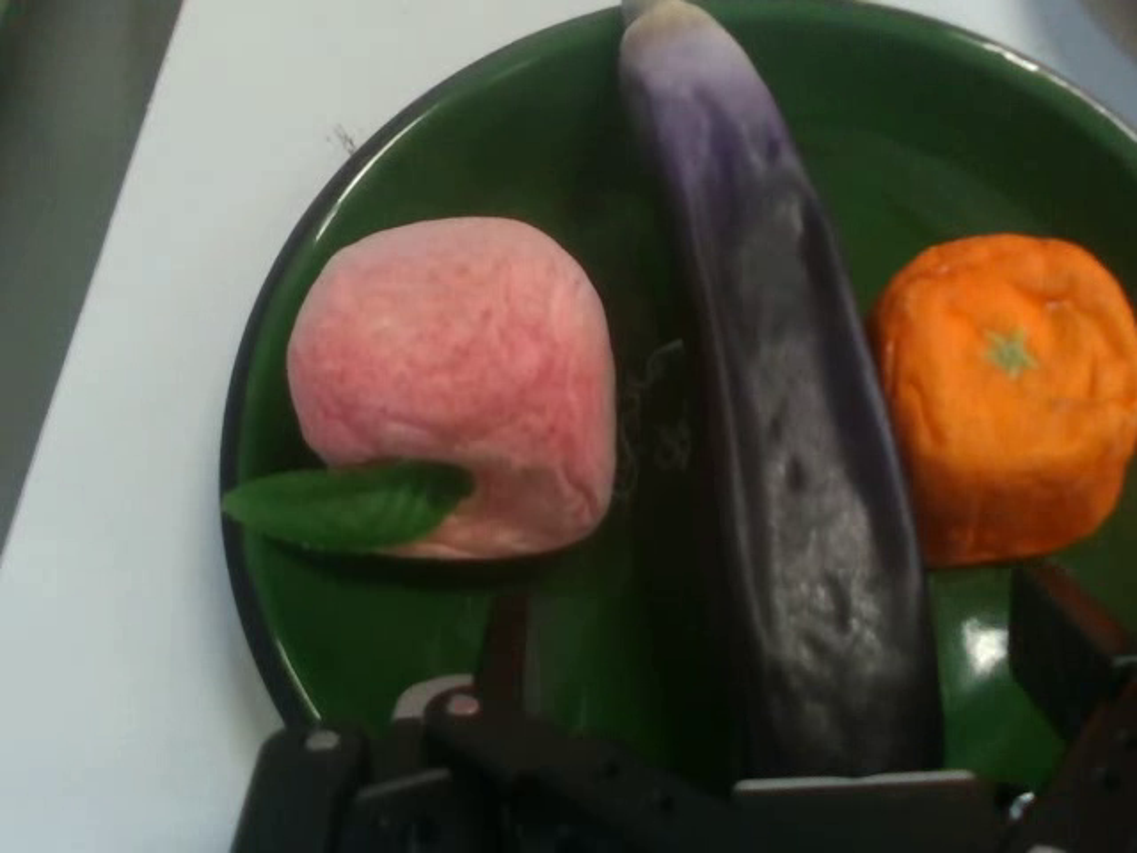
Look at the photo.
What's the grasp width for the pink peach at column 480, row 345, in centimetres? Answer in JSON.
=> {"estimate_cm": 6.2}
